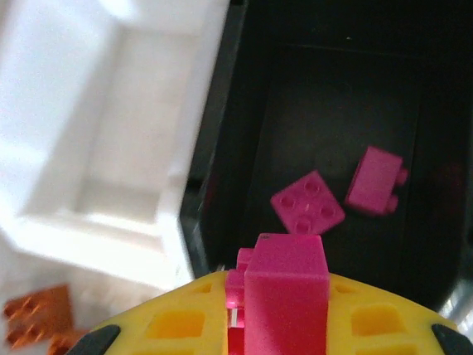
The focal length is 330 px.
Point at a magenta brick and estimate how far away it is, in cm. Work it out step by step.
Location: (306, 206)
Endpoints: (292, 184), (322, 232)
Apparent span = √((322 − 292)² + (232 − 184)²) = 57 px
Real span ≈ 3.1 cm
Depth = focal length × real span / apparent span = 330 × 3.1 / 57 = 17.9 cm
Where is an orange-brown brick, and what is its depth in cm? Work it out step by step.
Location: (37, 315)
Endpoints: (30, 293), (45, 338)
Apparent span = √((45 − 30)² + (338 − 293)²) = 47 px
Real span ≈ 2.9 cm
Depth = focal length × real span / apparent span = 330 × 2.9 / 47 = 20.4 cm
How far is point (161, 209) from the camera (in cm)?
14.0
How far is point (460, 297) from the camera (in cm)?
12.2
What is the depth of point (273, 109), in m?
0.218
